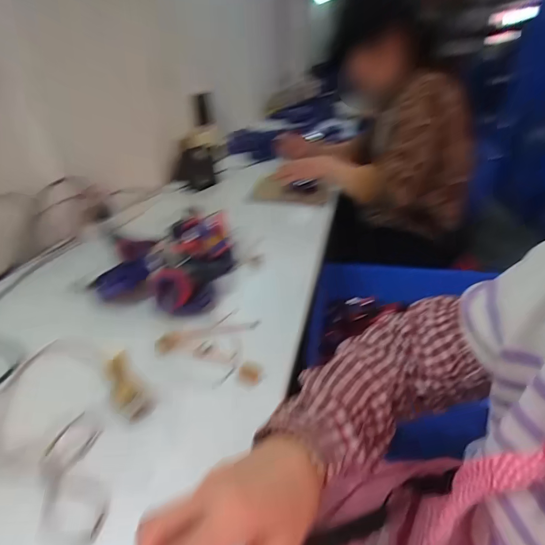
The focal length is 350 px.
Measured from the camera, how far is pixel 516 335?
0.24 m

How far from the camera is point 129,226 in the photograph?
0.82 metres

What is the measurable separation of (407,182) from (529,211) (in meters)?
1.20

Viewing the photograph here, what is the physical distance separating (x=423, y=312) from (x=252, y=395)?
0.737 ft

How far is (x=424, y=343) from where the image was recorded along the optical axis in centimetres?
34.4

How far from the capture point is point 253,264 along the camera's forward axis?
0.68 m

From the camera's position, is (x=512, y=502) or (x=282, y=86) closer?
(x=512, y=502)

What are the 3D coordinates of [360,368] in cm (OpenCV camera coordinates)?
(8.3, 9.0, 32.5)

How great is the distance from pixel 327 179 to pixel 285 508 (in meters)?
0.84

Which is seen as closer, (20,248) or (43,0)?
(43,0)

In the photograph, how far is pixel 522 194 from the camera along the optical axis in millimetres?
1681

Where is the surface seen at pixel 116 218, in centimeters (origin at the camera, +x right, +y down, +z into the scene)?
(-37.9, -13.1, 84.3)

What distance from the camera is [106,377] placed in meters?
0.38

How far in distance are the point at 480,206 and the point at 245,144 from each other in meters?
1.05

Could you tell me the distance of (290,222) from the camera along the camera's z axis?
881 millimetres

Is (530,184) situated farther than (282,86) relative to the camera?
No

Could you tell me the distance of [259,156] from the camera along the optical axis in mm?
1282

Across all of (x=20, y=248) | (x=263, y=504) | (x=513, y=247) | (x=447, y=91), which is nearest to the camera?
(x=263, y=504)

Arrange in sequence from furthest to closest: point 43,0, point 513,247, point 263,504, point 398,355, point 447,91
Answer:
point 513,247, point 447,91, point 43,0, point 398,355, point 263,504

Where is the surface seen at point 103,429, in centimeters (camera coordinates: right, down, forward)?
(-18.6, 17.3, 38.2)

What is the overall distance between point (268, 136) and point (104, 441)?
1160 millimetres

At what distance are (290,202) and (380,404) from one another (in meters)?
0.73

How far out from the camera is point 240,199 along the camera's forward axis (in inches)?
41.24
